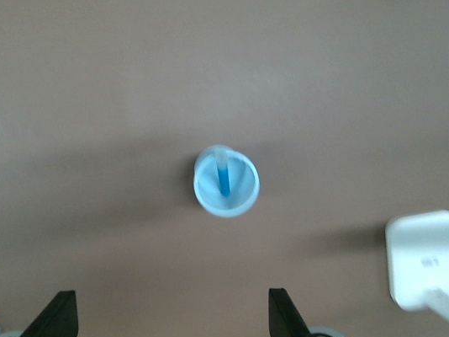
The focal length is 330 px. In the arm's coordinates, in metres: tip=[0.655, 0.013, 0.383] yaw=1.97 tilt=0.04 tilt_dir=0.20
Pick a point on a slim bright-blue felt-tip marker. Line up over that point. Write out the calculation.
Slim bright-blue felt-tip marker: pixel (222, 179)
Where the gripper would land: (187, 175)
Offset right in the image ≈ 0.052 m
Offset up in the image ≈ 0.004 m
Image right, in the arm's axes = (cos(yaw), sin(yaw)) = (cos(1.97), sin(1.97)) = (-0.389, 0.921)
Image up, in the arm's axes = (-sin(yaw), cos(yaw)) = (-0.921, -0.389)
Move = offset right × image right + offset up × image up = 0.052 × (-0.389, 0.921) + 0.004 × (-0.921, -0.389) = (-0.024, 0.046) m
New position = tip + move = (0.655, 0.013) + (-0.024, 0.046) = (0.631, 0.059) m
Distance to move = √((-0.024)² + 0.046²) = 0.052 m
Lined up before the move (within 0.02 m)? 0.052 ≥ 0.02, so no
